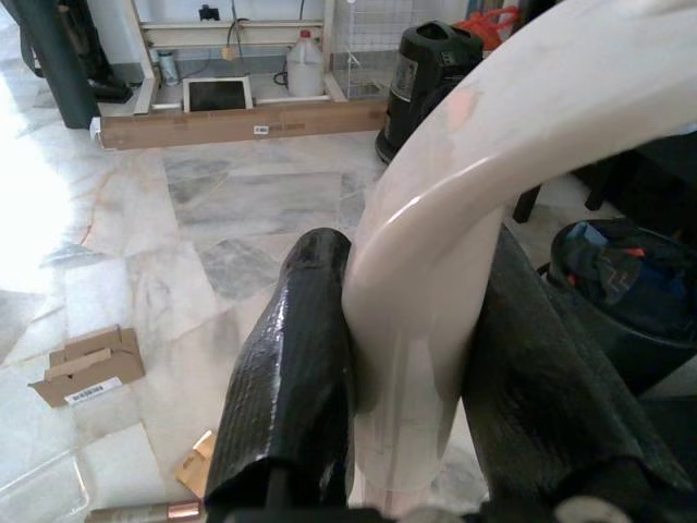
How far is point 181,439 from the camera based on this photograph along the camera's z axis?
30.37 inches

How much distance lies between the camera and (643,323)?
0.686 meters

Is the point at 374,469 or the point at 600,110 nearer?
the point at 600,110

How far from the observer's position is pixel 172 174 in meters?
1.389

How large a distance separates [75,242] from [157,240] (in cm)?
20.7

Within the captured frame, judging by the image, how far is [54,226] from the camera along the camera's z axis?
3.883 ft

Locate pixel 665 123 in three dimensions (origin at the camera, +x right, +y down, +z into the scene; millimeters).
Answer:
(53, -22, 72)

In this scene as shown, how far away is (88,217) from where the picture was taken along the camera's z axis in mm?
1217

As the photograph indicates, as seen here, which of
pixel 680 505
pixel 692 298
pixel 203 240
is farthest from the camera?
pixel 203 240

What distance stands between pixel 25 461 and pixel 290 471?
2.915ft

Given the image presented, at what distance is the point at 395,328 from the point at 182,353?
929mm

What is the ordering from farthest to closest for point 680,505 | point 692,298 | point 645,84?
point 692,298 → point 680,505 → point 645,84

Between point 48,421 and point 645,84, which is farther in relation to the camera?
point 48,421

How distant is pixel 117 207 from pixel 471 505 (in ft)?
3.807

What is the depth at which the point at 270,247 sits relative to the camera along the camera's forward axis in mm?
1153

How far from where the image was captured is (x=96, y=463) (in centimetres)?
73.6

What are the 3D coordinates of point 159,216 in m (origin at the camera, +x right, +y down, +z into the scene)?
(-0.536, -0.110, 1.234)

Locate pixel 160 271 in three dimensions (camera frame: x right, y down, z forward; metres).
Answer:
(-0.464, 0.041, 1.072)

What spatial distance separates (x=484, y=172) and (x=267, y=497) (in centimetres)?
7.8

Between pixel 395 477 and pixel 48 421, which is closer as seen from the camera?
pixel 395 477

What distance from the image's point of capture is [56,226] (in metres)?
1.184

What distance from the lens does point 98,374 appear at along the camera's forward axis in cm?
78.9

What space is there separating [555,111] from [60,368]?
0.893 metres
